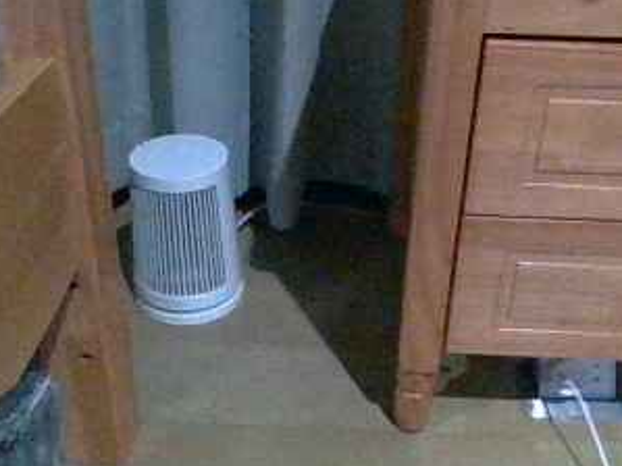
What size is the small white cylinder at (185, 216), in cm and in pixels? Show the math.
True size ≈ 22.2 cm
Edge pixels: (183, 135), (189, 322)
Size in the image = √((189 − 183)² + (322 − 135)²) = 187 px
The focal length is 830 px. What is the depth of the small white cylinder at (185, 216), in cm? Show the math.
Distance = focal length × true size / size in the image = 830 × 22.2 / 187 = 98.5 cm
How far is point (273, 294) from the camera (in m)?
1.046
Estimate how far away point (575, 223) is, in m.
0.672
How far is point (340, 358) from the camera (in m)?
0.942
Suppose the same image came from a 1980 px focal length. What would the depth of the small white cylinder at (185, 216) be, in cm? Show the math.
Distance = focal length × true size / size in the image = 1980 × 22.2 / 187 = 235.1 cm
